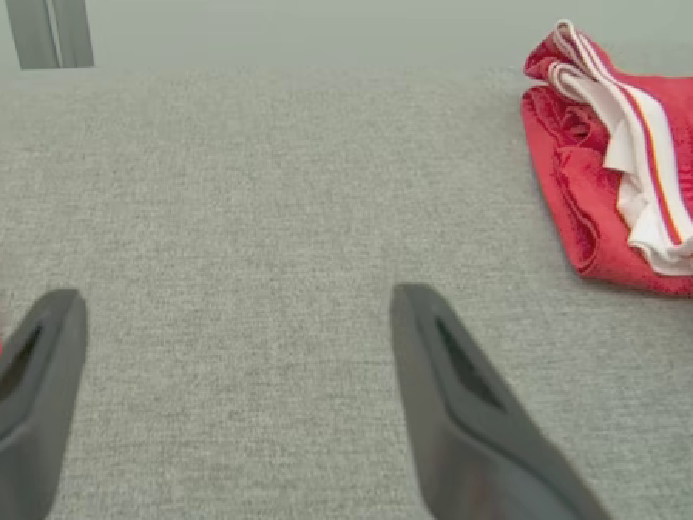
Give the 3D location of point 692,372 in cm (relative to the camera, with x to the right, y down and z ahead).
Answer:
(10.3, 3.4, 25.1)

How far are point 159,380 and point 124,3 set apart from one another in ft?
1.88

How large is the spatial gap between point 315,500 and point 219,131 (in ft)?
0.66

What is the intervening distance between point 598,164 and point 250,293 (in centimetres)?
15.3

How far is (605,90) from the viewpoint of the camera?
33.4 cm

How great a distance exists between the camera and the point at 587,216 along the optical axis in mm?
287

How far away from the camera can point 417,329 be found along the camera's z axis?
0.10 metres

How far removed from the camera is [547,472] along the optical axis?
0.08m

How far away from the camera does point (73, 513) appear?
0.627 ft

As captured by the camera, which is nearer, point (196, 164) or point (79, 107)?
point (196, 164)

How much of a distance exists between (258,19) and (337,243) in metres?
0.51

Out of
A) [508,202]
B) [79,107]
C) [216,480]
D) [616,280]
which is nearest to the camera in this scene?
[216,480]

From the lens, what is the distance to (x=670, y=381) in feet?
0.81

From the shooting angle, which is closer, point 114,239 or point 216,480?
point 216,480

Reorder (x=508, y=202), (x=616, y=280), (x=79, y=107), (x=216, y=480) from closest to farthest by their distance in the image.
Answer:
(x=216, y=480) < (x=616, y=280) < (x=508, y=202) < (x=79, y=107)

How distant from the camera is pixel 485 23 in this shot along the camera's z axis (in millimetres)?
766

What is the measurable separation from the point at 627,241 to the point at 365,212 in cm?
9.1

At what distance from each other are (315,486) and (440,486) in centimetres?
12.4

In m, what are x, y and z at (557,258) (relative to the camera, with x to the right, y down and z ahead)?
(0.074, -0.001, 0.288)

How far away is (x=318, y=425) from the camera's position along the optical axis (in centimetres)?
22.1

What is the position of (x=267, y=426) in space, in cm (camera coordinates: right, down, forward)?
(-2.2, 4.8, 21.8)

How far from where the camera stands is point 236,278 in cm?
26.5

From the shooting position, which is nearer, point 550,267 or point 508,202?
point 550,267
